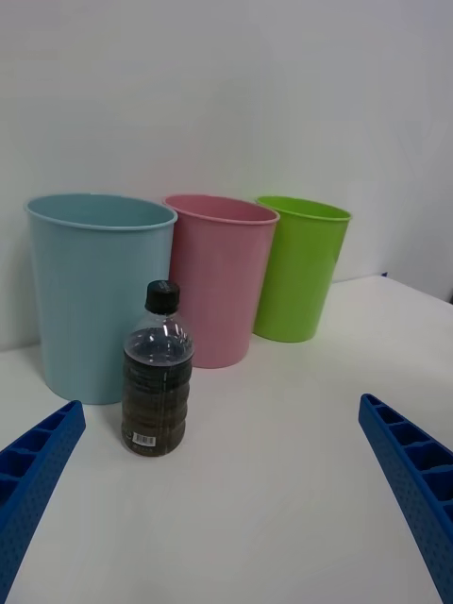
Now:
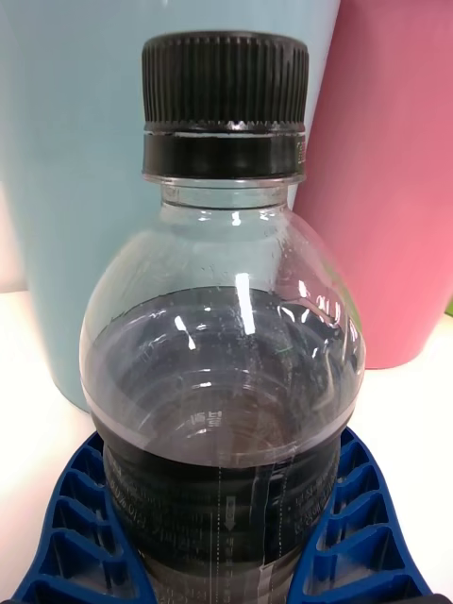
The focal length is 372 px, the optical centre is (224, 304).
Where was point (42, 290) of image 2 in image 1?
[59, 341]
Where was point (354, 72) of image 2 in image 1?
[185, 241]
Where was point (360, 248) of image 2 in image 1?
[200, 309]
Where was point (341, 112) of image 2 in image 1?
[182, 255]
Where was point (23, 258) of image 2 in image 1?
[48, 328]
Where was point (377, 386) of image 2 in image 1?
[220, 374]
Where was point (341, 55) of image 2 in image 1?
[179, 235]
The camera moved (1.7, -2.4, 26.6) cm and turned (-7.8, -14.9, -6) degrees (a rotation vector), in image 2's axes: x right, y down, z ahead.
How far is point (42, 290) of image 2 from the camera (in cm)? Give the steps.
Match in image 1: (59, 341)
Lens distortion: small
Without the rotation = (59, 341) rotated by (7.8, 14.9, 6) degrees = (165, 278)
Shift in x = 165 − 42 = 123 px
Pixels from centre = 165 − 224 = -59 px
Depth = (focal length × move right − pixels from centre × move ahead) / shift = (372 × 1.7 − (-59) × 26.6) / 123 = (632.4 − (-1569.4)) / 123 = 2201.8 / 123 = 17.9 cm
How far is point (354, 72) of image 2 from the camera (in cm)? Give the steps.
Match in image 1: (185, 241)
Lens distortion: small
Without the rotation = (185, 241) rotated by (7.8, 14.9, 6) degrees = (293, 188)
Shift in y = 188 − 72 = 116 px
Pixels from centre = 188 − 304 = -116 px
Depth = (focal length × move down − pixels from centre × move ahead) / shift = (372 × (-2.4) − (-116) × 26.6) / 116 = (-892.8 − (-3085.6)) / 116 = 2192.8 / 116 = 18.9 cm
